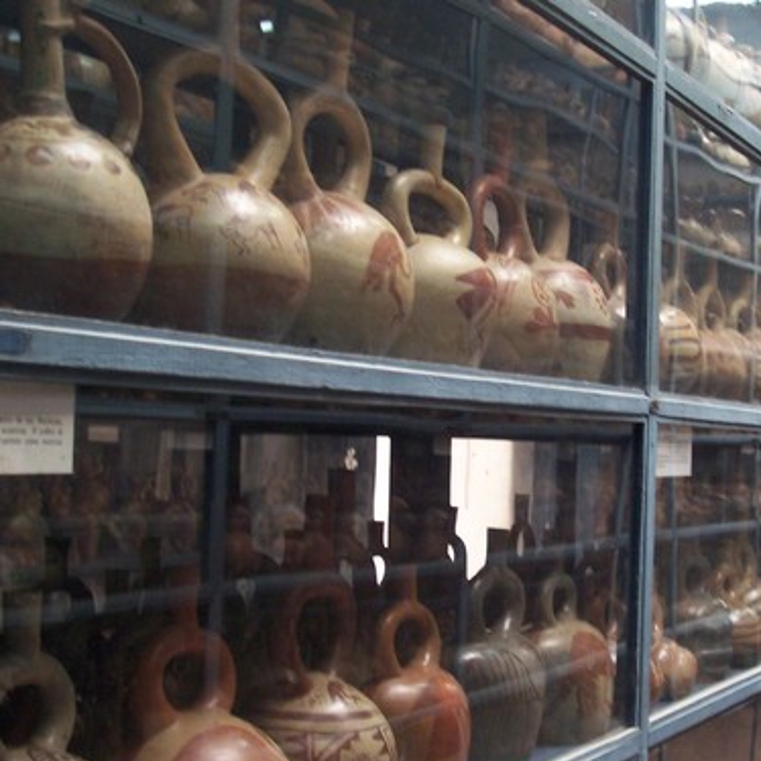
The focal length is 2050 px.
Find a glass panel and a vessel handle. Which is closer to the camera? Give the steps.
Glass panel: pixel (743, 285), depth ≈ 268.6 cm
Vessel handle: pixel (171, 137), depth ≈ 161.9 cm
Depths: 161.9 < 268.6
Answer: vessel handle
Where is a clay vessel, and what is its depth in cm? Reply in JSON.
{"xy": [342, 235], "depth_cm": 172.2}
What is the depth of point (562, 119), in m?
2.104
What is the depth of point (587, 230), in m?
2.150
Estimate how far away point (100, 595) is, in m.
1.620
